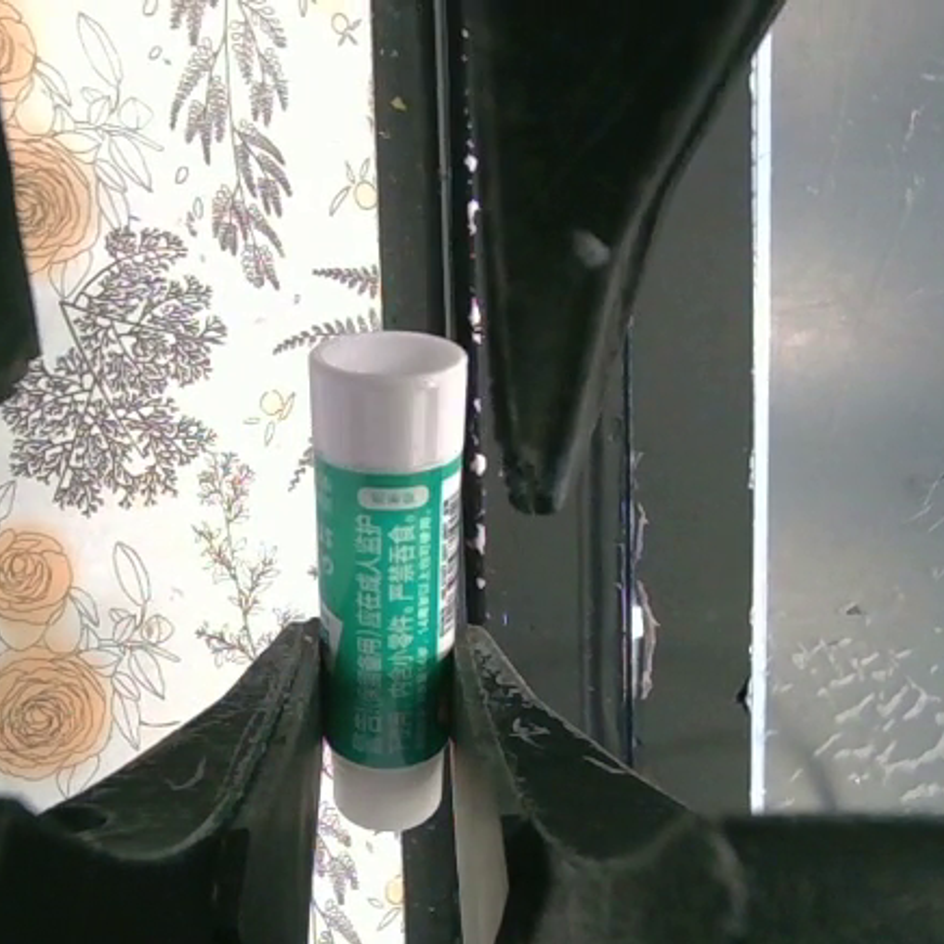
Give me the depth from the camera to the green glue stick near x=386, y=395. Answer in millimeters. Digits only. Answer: 110
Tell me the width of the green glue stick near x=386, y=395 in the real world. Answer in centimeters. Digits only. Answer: 1.8
